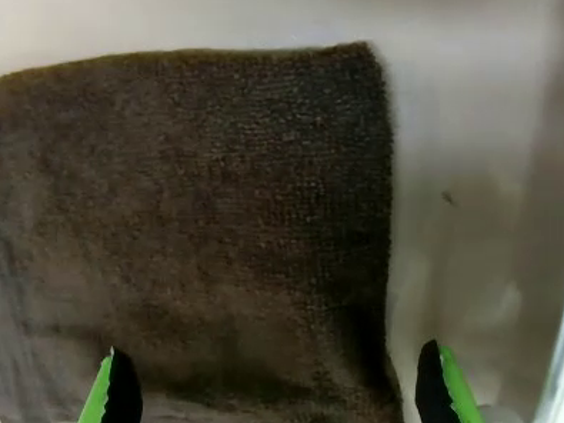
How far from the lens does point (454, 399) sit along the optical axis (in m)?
0.106

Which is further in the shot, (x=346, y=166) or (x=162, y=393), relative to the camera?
(x=162, y=393)

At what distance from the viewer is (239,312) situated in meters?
0.152

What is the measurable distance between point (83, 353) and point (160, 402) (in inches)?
1.28

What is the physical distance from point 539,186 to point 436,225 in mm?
31

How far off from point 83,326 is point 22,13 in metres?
0.107

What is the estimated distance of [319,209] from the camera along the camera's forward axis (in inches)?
5.41

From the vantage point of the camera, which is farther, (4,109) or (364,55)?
(4,109)

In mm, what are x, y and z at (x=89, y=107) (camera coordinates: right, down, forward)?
(-56, -30, 143)

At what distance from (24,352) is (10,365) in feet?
0.049

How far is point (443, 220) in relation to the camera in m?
0.140

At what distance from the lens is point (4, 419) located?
20.5 centimetres

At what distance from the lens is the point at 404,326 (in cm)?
15.2

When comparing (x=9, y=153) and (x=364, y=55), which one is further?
(x=9, y=153)

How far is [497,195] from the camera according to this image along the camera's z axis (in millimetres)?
134

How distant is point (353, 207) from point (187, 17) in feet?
0.227

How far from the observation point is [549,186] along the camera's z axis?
0.130 metres

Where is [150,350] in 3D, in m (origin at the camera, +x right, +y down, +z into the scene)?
(-0.043, 0.046, 0.164)

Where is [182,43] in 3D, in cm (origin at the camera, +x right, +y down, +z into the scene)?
(-2.8, -4.7, 13.9)

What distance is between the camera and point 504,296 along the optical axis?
14.2 cm

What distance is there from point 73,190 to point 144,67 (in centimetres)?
4.6
